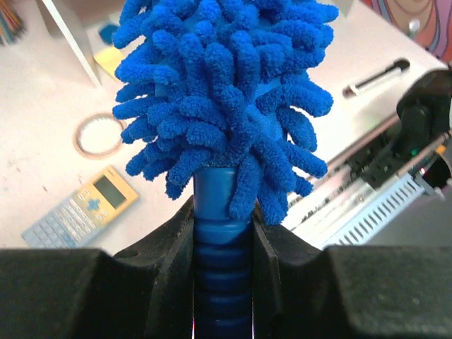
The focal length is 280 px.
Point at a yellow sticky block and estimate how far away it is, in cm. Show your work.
Pixel: (110, 56)
Opposite edges: (103, 69), (121, 51)
Span in pixels = sqrt((121 - 103)^2 + (69 - 51)^2) = 25 px
Actual span: about 5.2 cm
Depth = focal length * actual span / span in pixels = 280 * 5.2 / 25 = 58.2 cm
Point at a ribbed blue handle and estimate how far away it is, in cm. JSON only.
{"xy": [223, 300], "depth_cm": 10.2}
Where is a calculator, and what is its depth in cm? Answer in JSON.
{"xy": [82, 215], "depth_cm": 41.6}
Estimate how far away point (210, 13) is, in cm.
9.7
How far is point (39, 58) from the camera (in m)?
0.558
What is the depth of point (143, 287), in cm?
4.9
